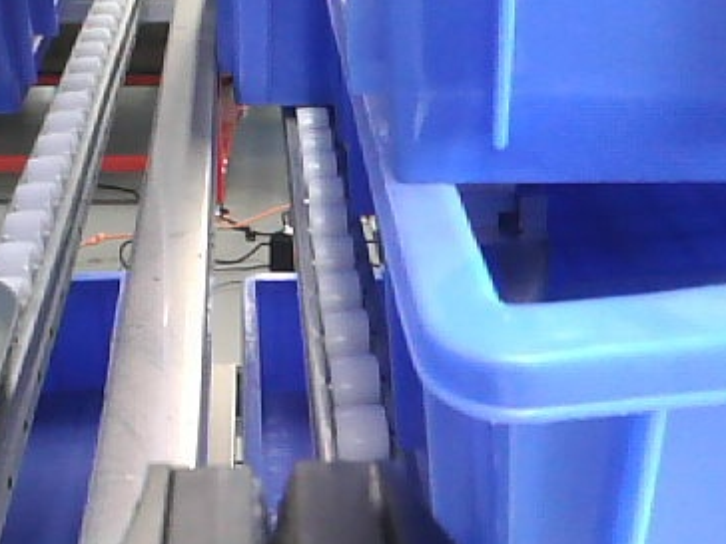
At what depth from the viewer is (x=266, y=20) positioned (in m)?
0.669

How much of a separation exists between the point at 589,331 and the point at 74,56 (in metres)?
0.701

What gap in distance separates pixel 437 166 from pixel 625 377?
89mm

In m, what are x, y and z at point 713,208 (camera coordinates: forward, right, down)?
(0.601, 0.201, -0.037)

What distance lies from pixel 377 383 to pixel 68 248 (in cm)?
22.8

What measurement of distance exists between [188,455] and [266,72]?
395 mm

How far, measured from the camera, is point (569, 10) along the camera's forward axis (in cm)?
24.5

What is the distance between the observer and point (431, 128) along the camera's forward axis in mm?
261

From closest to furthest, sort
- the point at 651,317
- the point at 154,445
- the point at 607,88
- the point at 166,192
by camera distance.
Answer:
the point at 651,317 → the point at 607,88 → the point at 154,445 → the point at 166,192

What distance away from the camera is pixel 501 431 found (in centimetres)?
20.9

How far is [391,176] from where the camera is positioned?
0.262 meters

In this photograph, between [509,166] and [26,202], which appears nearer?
[509,166]

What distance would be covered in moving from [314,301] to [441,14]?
0.287 meters

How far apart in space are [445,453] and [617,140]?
0.093 meters

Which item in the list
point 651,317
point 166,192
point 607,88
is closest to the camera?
point 651,317

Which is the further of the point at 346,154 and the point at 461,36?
the point at 346,154

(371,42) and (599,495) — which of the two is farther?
(371,42)

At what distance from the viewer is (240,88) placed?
27.69 inches

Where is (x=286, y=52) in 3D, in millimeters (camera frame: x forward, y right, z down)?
(682, -53, -152)

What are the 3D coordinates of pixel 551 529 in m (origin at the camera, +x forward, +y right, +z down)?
(0.230, 0.042, 0.058)

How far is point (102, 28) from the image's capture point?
0.857 metres

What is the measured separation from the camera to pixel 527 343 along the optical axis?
7.57 inches

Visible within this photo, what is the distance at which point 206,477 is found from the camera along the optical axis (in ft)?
0.339
